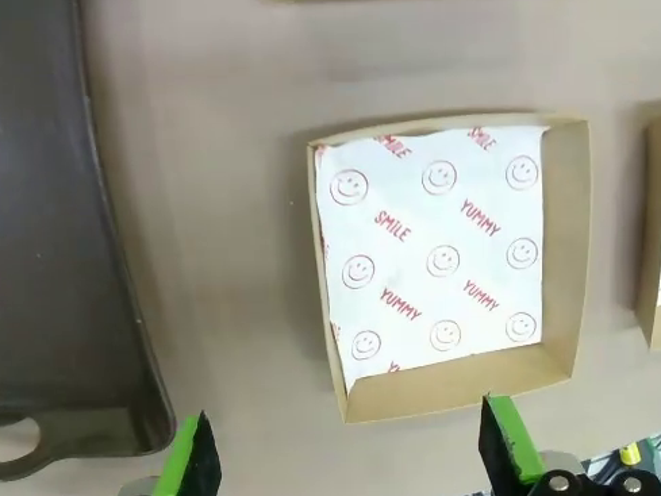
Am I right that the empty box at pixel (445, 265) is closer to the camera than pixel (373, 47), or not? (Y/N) N
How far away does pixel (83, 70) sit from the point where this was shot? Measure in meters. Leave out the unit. 0.195
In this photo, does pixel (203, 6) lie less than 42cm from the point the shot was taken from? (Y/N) Y
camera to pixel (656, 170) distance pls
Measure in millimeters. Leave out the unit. 225
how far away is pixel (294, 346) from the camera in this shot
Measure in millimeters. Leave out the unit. 253
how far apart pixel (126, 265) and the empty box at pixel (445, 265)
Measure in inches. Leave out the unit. 6.3
